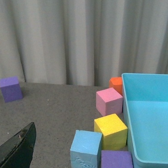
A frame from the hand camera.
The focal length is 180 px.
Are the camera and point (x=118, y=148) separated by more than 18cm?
yes
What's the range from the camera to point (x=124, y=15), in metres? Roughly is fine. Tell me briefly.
Looking through the camera, point (x=124, y=15) is about 0.58m away.
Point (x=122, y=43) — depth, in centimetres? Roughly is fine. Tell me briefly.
The depth of point (x=122, y=43) is 63cm.
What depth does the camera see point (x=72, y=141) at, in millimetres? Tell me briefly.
From where the picture was taken, point (x=72, y=141) is about 458mm away.
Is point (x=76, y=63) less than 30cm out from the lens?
no
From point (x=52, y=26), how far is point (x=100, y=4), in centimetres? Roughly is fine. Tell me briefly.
The Euclidean distance from point (x=52, y=26) to point (x=100, y=4) measures 18cm.
